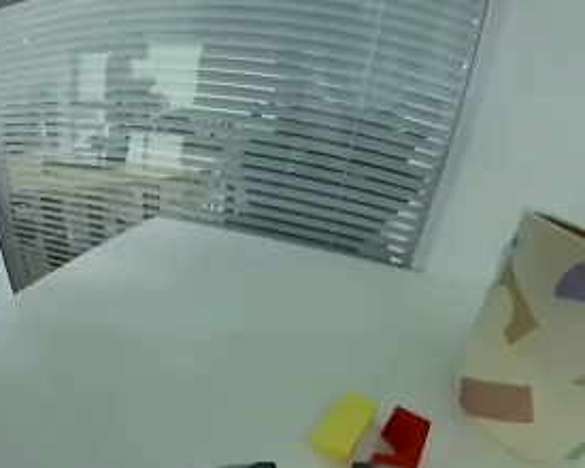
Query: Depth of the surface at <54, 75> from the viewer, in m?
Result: 0.628m
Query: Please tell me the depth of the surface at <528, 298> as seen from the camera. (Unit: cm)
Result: 21.3cm
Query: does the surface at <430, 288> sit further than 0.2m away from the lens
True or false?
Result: true
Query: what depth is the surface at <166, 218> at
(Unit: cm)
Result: 67.7cm
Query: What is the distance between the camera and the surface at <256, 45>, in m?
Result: 0.546m
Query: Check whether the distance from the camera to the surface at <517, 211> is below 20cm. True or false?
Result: false
